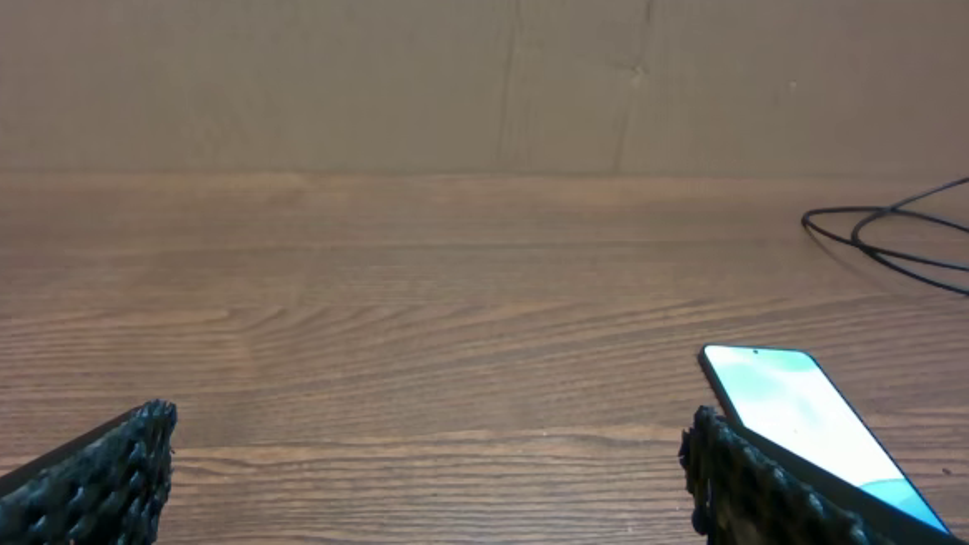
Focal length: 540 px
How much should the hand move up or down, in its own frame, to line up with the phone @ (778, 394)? down 155 millimetres
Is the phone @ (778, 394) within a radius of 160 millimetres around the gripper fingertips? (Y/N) N
